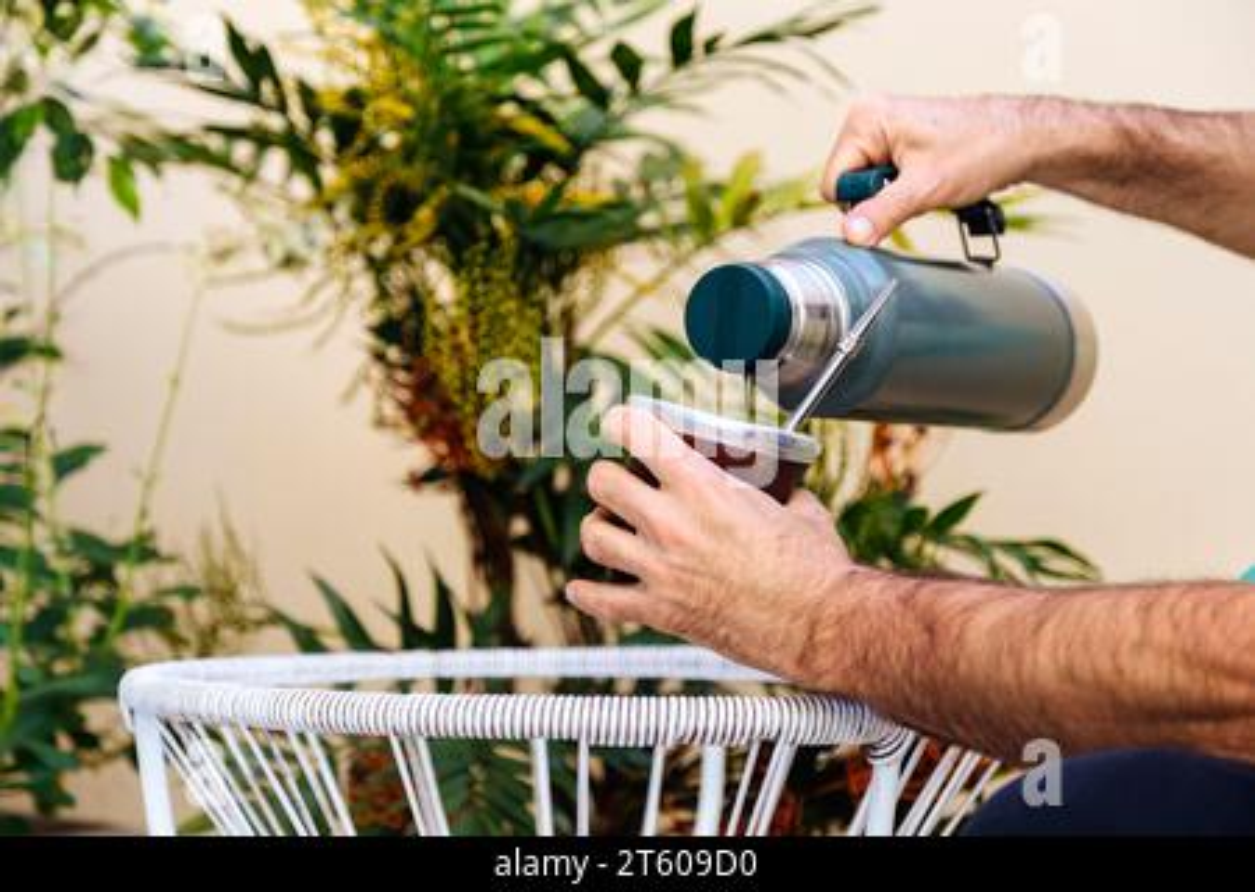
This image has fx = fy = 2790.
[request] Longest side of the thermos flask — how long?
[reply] 25 cm.
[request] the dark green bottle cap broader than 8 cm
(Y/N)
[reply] N
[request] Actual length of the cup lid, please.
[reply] About 11 cm, I think.
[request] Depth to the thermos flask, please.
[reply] 167 cm or so.
